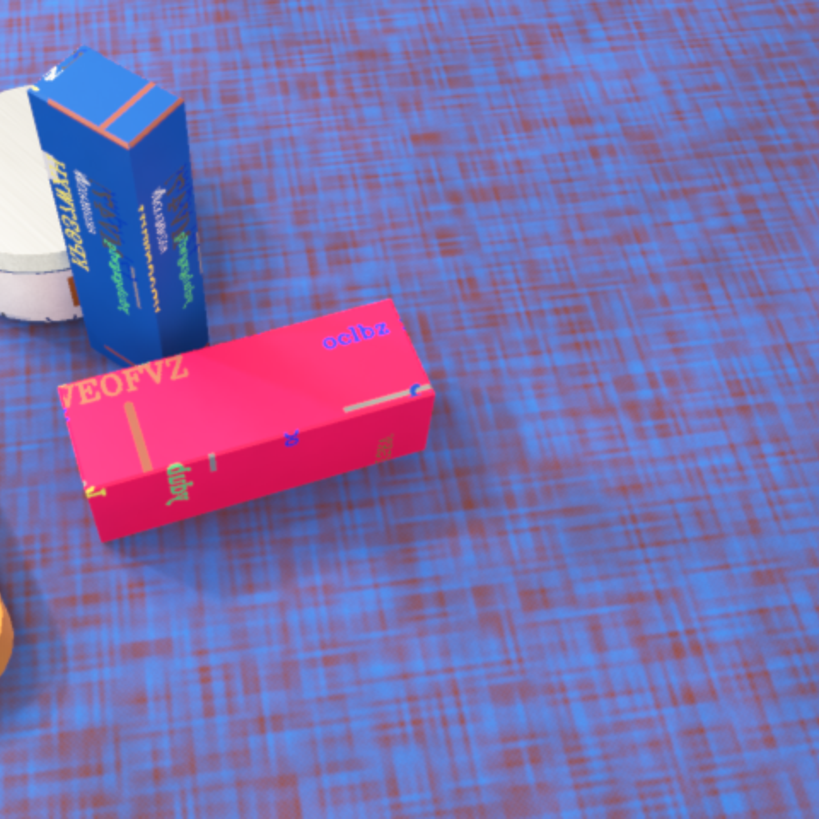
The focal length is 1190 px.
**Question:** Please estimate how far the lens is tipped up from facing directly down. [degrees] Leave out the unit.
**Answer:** 33

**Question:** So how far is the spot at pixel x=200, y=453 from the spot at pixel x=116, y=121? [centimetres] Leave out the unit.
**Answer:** 10

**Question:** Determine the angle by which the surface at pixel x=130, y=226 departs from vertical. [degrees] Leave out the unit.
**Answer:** 0

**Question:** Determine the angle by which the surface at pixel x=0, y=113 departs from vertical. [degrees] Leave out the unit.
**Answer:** 90

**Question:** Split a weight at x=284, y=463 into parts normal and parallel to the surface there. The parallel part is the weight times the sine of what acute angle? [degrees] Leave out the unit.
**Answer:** 90

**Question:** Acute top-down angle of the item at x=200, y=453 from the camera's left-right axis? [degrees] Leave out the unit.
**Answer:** 21

